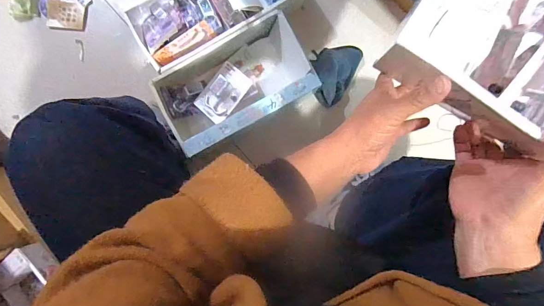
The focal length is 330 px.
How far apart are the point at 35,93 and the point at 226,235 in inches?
30.89

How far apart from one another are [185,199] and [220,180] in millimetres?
39

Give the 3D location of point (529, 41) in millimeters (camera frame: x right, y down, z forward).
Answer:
(251, -109, 335)

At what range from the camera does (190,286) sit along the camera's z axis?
11.34 inches

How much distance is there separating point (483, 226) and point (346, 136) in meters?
0.144

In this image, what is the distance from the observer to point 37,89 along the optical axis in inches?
31.53

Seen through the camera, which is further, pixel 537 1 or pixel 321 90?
pixel 321 90

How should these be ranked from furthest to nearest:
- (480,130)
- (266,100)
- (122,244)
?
(266,100)
(480,130)
(122,244)

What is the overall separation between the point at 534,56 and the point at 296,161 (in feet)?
0.823

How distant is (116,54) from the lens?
0.793m

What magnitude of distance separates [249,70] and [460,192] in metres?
0.554

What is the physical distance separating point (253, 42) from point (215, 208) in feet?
1.866

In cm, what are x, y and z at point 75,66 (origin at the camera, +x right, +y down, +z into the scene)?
(-50.1, -22.0, 80.2)

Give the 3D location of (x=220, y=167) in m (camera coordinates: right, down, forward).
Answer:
(-0.053, 0.015, 0.333)

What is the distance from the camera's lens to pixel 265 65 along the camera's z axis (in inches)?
30.37

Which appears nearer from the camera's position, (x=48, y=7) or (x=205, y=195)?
(x=205, y=195)

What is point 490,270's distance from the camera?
1.015 feet

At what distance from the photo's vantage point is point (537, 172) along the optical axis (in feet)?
0.952

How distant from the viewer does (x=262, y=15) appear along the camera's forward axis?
0.704 m

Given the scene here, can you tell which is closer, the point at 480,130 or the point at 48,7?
the point at 480,130

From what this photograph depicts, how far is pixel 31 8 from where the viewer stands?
2.595 feet

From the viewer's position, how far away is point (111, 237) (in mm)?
280

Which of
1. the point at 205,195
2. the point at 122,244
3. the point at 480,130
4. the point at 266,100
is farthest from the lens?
the point at 266,100
